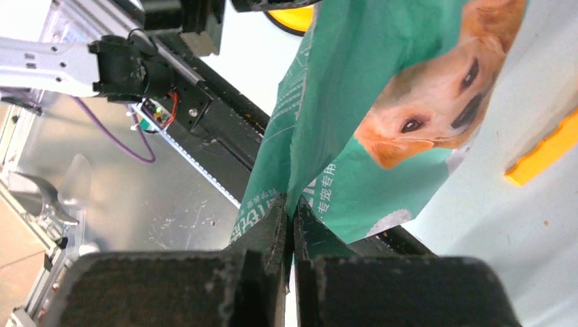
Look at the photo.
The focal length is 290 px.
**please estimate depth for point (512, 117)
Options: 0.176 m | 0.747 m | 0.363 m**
0.363 m

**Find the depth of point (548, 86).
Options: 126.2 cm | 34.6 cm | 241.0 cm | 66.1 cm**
34.6 cm

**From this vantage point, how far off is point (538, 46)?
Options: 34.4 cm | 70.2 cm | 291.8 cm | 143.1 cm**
34.4 cm

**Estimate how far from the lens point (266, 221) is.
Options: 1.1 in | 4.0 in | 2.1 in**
4.0 in

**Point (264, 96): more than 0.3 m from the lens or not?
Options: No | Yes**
Yes

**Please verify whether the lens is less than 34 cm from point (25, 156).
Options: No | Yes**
No

